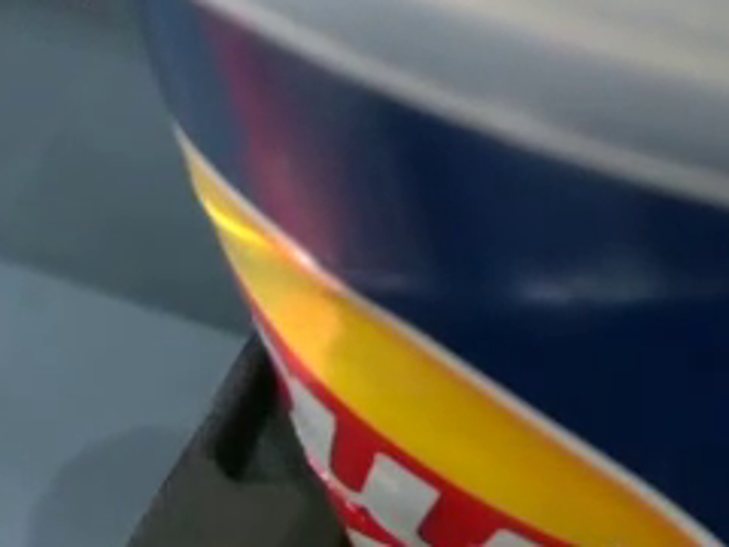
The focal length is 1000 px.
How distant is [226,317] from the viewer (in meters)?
0.42

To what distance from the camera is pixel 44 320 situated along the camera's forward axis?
39.7cm

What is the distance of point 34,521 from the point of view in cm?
34.7

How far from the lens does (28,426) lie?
1.207 ft

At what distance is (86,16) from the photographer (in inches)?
19.55

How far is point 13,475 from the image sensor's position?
1.165ft

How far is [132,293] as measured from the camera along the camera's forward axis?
41.5 centimetres

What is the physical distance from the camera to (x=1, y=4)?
1.643 ft

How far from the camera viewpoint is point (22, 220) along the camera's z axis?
42.4cm
